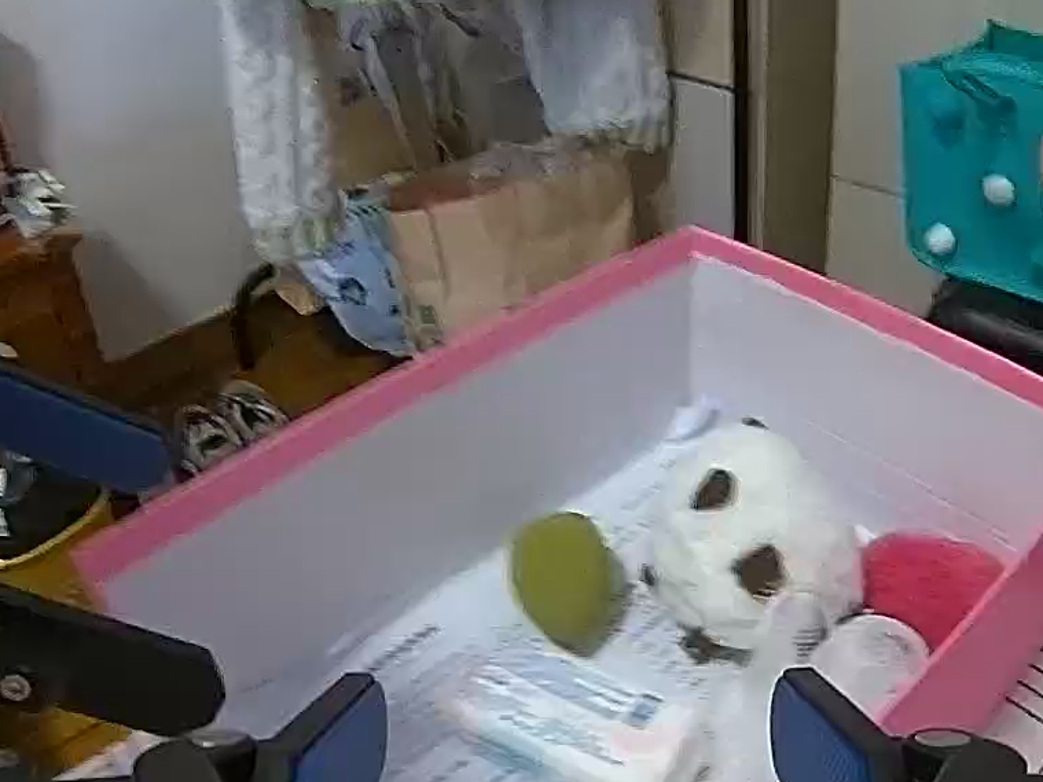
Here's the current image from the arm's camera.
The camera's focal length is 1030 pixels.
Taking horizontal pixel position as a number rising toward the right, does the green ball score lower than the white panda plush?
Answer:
Yes
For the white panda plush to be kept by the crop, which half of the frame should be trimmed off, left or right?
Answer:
Left
